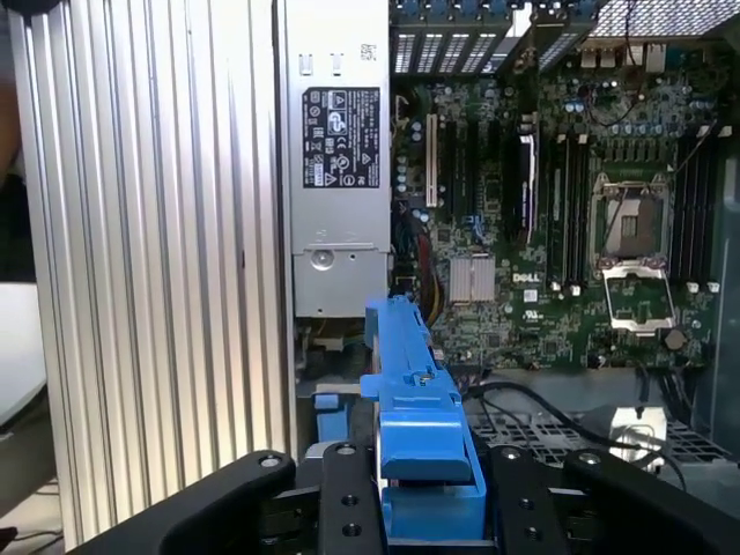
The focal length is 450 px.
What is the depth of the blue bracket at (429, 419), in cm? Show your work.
True span ≈ 2.0 cm
Endpoints: (379, 428), (464, 413)
Span in pixels = √((464 − 379)² + (428 − 413)²) = 86 px
Depth = focal length × true span / span in pixels = 450 × 2.0 / 86 = 10.5 cm
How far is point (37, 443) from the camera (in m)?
0.536
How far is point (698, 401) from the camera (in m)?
0.473
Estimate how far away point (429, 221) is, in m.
0.442
